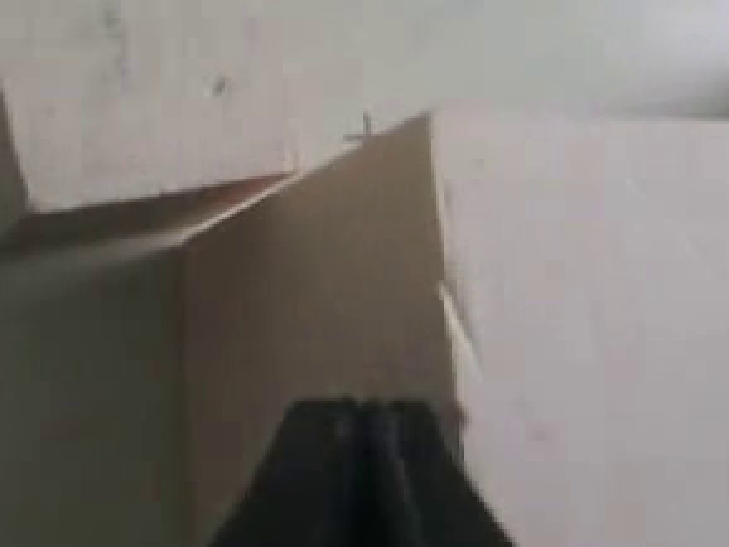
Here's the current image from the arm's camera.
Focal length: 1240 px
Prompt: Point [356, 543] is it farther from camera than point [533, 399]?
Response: nope

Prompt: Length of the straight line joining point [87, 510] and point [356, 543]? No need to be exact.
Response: approximately 9 cm

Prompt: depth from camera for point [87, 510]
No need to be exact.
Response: approximately 18 cm

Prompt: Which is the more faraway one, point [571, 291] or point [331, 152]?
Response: point [331, 152]

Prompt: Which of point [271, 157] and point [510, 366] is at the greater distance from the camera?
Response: point [271, 157]

